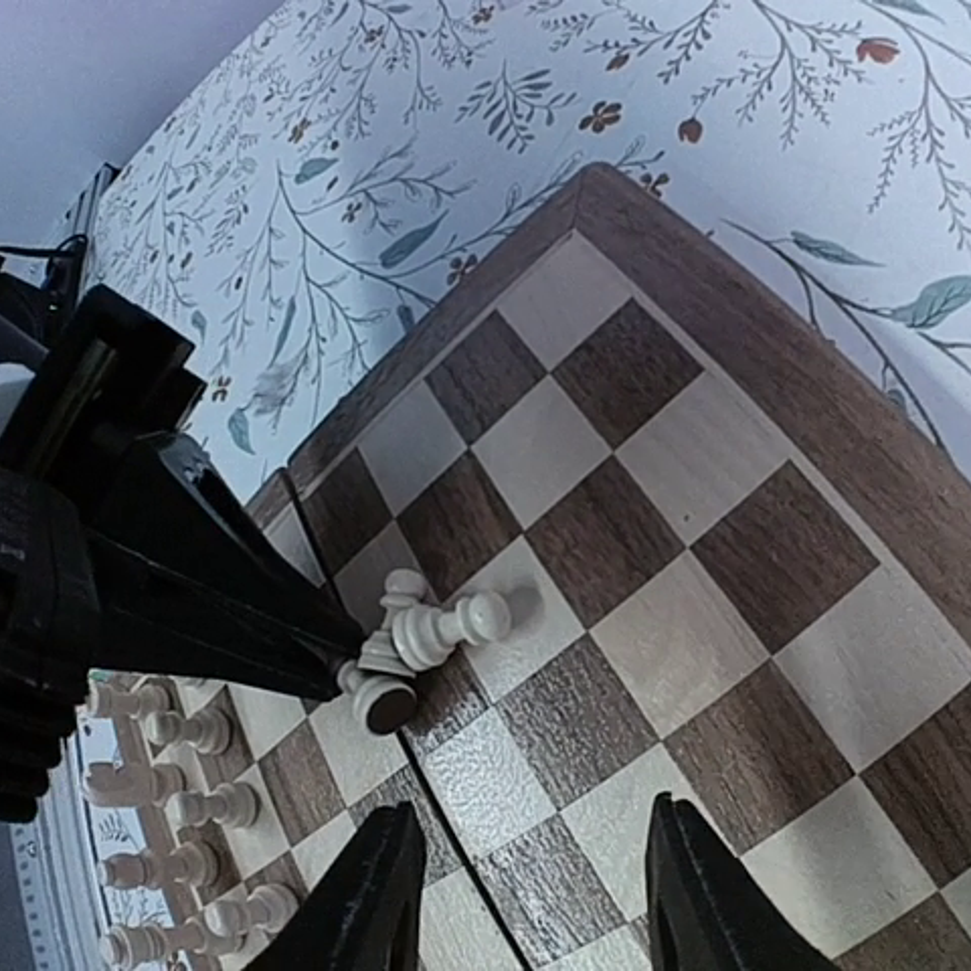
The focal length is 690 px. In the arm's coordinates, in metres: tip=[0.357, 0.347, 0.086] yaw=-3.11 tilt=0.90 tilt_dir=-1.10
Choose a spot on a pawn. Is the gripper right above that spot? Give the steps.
Pawn: pixel (205, 729)
Spot straight below the gripper: (647, 793)
Error right in the image ≈ -0.146 m
Error up in the image ≈ 0.012 m
Image right, in the arm's axes = (cos(yaw), sin(yaw)) = (cos(-3.11), sin(-3.11)) = (-1.000, -0.032)
Image up, in the arm's axes = (-sin(yaw), cos(yaw)) = (0.032, -1.000)
Move = error right × image right + error up × image up = -0.146 × (-1.000, -0.032) + 0.012 × (0.032, -1.000) = (0.146, -0.007) m
Goal = tip + move = (0.357, 0.347) + (0.146, -0.007) = (0.503, 0.340) m
Length of the move = √(0.146² + (-0.007)²) = 0.146 m
Lined up (within 0.02 m)? 0.146 ≥ 0.02, so no
